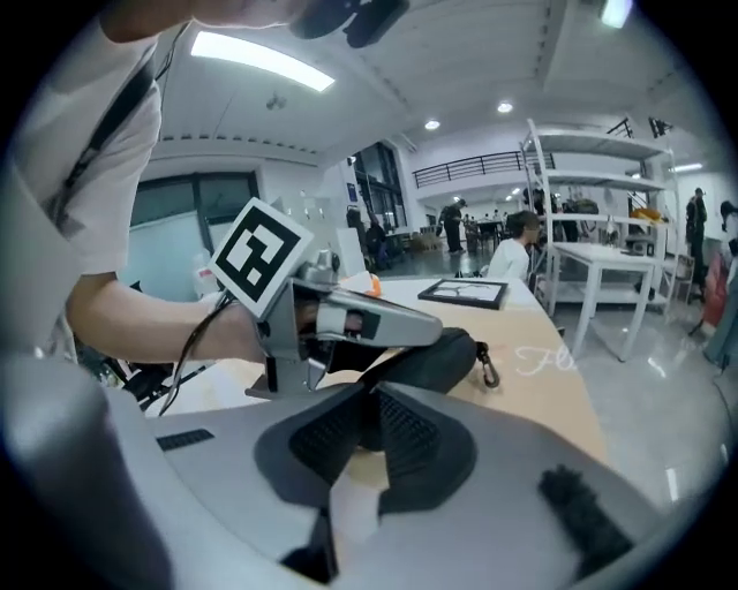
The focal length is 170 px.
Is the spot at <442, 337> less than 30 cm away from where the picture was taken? Yes
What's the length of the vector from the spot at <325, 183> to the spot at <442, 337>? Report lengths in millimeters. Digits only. 3735
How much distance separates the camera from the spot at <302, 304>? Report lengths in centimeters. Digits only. 12
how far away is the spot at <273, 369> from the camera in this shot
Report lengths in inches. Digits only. 5
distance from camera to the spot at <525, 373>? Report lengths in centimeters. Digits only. 15
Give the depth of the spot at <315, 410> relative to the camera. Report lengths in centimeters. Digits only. 7
